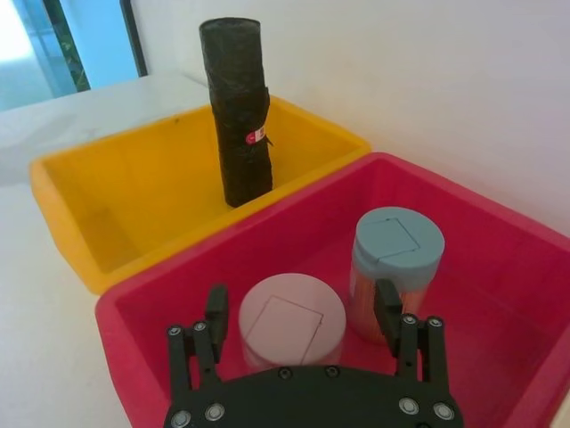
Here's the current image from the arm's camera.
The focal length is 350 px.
the pink-lidded jar vs the surface at (x=508, y=90) closest: the pink-lidded jar
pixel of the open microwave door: no open microwave door in view
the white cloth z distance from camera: not found
